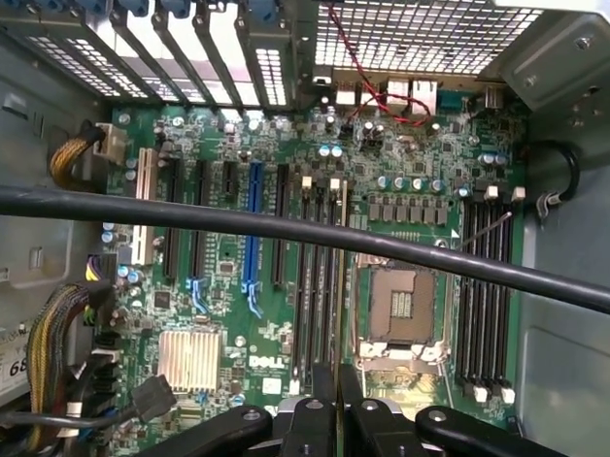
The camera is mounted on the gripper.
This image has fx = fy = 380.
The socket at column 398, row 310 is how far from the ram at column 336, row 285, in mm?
51mm or so.
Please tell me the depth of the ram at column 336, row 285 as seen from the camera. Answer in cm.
Depth: 29.1cm.
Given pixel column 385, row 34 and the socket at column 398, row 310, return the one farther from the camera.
The socket at column 398, row 310 is the farther one.
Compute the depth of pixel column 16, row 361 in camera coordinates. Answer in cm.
Somewhere near 22.2cm.
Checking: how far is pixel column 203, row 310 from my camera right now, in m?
About 0.275m.
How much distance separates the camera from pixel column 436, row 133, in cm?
Estimated at 29.6cm.
